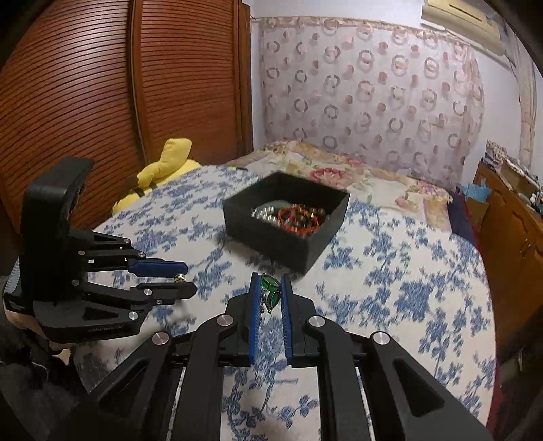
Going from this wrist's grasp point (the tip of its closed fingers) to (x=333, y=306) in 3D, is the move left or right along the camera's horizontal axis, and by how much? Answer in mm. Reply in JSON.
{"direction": "right", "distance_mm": 66}

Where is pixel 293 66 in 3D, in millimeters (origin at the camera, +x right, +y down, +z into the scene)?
(236, -1652, 1650)

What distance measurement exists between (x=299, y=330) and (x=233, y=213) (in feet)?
0.662

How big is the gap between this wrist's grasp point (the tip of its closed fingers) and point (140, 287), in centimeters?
10.3

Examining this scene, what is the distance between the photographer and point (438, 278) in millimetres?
218

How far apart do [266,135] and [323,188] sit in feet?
7.308

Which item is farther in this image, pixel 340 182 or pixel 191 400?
pixel 340 182

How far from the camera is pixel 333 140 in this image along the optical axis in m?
1.943

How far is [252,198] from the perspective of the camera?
0.312 m

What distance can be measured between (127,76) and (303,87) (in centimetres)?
171.9

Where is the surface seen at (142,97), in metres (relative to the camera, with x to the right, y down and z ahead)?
(-0.550, -0.566, 0.641)

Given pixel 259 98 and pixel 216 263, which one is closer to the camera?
pixel 216 263

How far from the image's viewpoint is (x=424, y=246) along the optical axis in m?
0.270

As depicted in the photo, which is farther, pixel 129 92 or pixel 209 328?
pixel 129 92

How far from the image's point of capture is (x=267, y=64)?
173.8cm

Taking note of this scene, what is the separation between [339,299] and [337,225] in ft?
0.364

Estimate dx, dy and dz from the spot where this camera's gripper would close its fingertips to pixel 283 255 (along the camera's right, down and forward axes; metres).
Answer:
(0.014, -0.005, 0.113)

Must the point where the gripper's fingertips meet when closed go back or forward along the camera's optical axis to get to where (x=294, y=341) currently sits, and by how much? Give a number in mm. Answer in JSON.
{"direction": "back", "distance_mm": 58}

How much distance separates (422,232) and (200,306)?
0.363 m

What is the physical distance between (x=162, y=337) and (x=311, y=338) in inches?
2.28

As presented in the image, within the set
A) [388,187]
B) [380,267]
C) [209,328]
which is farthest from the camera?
[388,187]

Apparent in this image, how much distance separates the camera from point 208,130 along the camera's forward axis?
1.083 meters

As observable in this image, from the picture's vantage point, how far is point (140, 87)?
1.989 ft

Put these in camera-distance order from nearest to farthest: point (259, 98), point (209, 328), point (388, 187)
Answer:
point (209, 328) → point (388, 187) → point (259, 98)

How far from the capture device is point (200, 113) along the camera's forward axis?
38.68 inches

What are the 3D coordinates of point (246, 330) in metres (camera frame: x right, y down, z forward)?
(-0.009, 0.040, 0.076)

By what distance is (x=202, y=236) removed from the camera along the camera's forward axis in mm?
301
